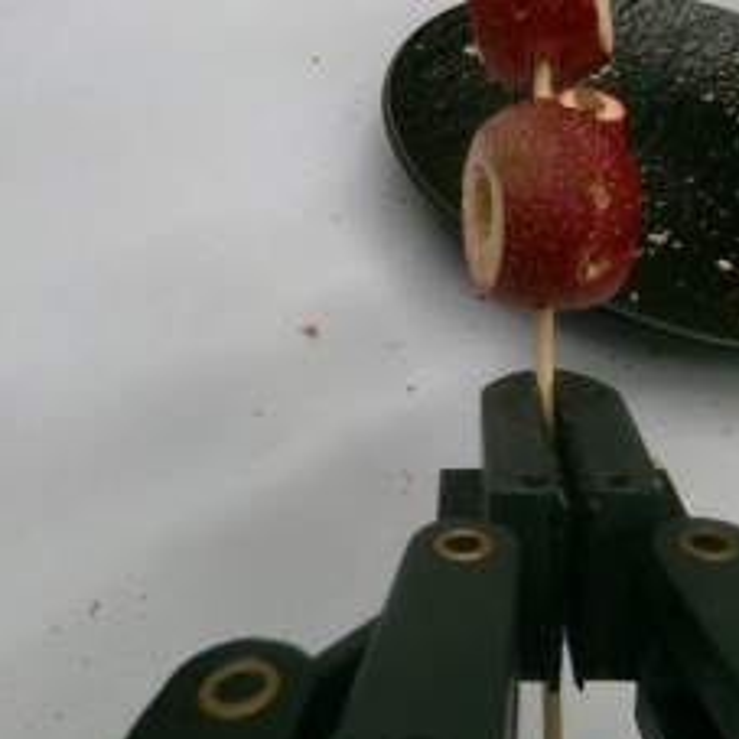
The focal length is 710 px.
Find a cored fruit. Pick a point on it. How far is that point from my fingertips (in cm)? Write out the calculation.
Where the fingertips would meet: pixel (533, 438), depth: about 11.4 cm
Cored fruit: pixel (551, 180), depth: about 7.9 cm
Forward = object depth - fingertip depth = 7.9 - 11.4 = -3.5 cm
Right of the fingertips: about -0.1 cm
Down from the fingertips: about -3.1 cm
Straight-line distance = sqrt(forward^2 + right^2 + down^2) = sqrt((-3.5)^2 + (-0.1)^2 + (-3.1)^2) = 4.7 cm
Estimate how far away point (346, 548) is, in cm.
15.3
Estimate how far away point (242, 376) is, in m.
0.178
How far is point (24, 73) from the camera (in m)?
0.246
